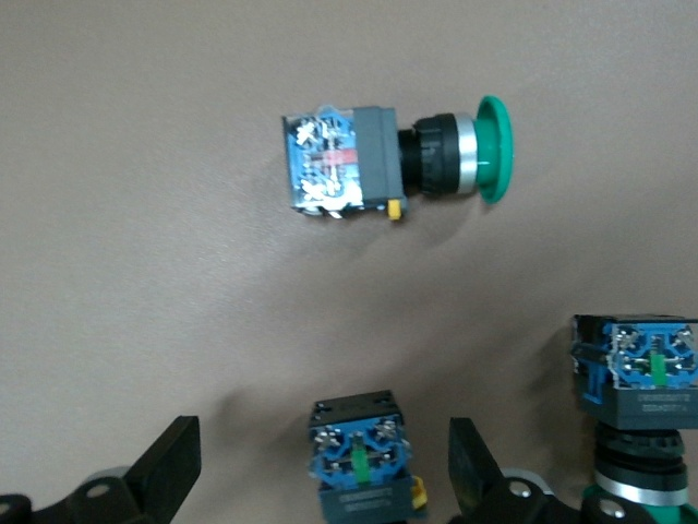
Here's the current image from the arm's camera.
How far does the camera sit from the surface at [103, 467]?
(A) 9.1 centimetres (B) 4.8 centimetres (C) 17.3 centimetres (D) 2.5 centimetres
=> (C) 17.3 centimetres
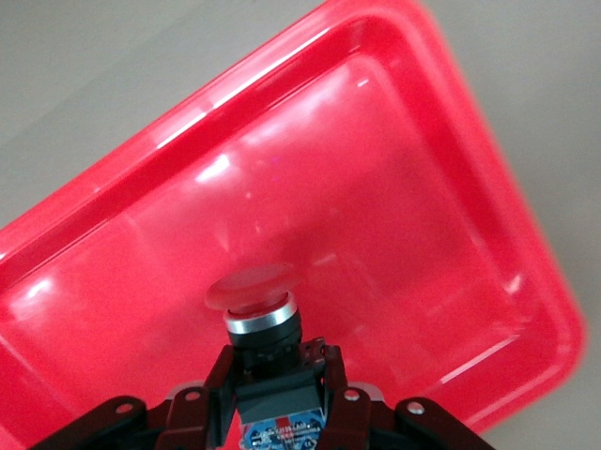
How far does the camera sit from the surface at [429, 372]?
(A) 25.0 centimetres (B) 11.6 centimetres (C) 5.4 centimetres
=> (A) 25.0 centimetres
